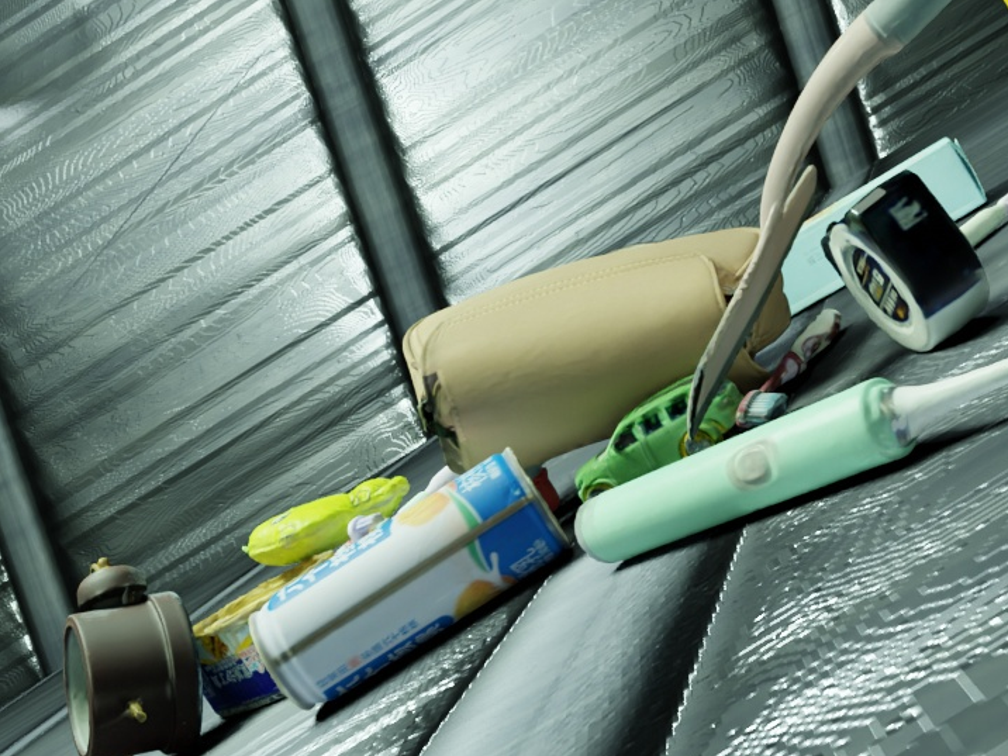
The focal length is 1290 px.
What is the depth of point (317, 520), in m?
0.735
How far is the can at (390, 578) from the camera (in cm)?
56.3
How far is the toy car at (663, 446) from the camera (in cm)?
59.6
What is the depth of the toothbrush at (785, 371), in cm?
63.2
